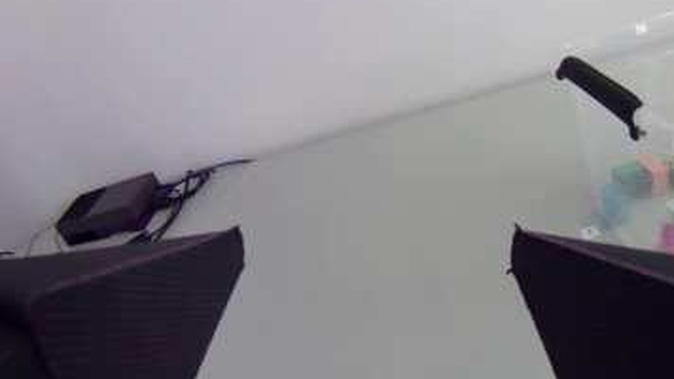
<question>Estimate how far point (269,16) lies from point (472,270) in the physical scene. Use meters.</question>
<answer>0.503 m</answer>
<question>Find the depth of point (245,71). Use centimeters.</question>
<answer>71.4 cm</answer>
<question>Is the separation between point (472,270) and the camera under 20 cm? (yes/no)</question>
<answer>no</answer>
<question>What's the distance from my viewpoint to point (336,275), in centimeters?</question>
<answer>47.9 cm</answer>
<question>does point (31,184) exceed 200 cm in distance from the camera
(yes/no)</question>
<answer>no</answer>
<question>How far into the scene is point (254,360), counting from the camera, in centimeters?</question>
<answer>41.4 cm</answer>
